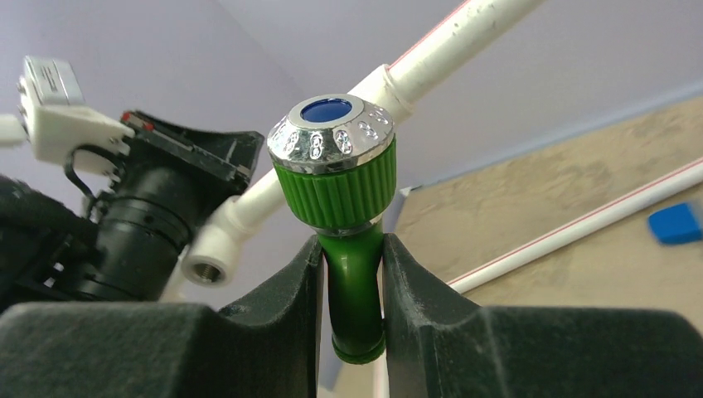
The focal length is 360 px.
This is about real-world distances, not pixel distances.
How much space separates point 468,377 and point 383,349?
0.315 ft

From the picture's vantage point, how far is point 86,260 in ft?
0.65

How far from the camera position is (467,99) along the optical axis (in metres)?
0.67

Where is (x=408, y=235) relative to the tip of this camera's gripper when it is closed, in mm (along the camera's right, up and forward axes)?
(110, -50, 632)

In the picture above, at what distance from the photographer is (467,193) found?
2.401ft

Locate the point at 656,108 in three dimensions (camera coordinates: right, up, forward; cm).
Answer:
(45.6, 14.8, 54.3)

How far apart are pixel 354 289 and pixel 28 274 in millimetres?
179

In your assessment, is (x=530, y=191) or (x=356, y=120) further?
(x=530, y=191)

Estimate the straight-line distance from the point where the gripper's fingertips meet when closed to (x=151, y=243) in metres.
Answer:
0.14

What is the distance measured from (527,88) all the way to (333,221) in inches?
24.16

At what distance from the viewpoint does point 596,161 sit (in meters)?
0.56

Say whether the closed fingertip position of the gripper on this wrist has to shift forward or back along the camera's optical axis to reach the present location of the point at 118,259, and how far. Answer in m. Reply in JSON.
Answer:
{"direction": "forward", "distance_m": 0.054}

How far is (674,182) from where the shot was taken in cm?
43.2

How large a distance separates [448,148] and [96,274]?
69.0 cm

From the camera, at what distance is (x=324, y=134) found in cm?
10.5

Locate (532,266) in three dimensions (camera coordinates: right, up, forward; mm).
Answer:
(251, -88, 515)

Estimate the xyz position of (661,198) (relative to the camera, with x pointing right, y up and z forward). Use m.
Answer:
(0.376, 0.008, 0.440)

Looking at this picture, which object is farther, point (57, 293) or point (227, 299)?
point (227, 299)

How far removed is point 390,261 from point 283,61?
73.6cm

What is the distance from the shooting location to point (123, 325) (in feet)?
0.11

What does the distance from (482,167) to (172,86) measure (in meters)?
0.61

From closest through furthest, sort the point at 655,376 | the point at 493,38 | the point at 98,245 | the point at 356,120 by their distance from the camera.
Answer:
the point at 655,376, the point at 356,120, the point at 493,38, the point at 98,245

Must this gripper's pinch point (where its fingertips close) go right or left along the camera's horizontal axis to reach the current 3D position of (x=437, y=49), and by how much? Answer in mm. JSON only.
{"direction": "right", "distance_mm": 42}

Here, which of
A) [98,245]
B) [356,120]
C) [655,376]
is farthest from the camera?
[98,245]

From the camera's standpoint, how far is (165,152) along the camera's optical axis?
0.24 metres

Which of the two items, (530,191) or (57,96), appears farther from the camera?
(530,191)

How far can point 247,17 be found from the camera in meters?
0.71
